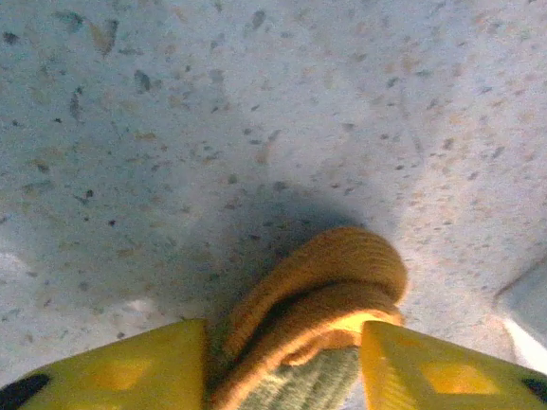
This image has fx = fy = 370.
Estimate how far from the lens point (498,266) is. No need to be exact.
About 0.17m.
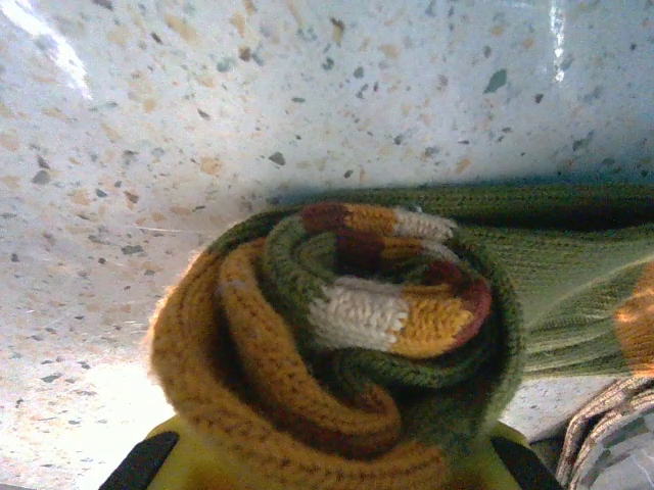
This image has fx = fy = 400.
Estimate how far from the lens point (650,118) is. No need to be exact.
About 0.08m.
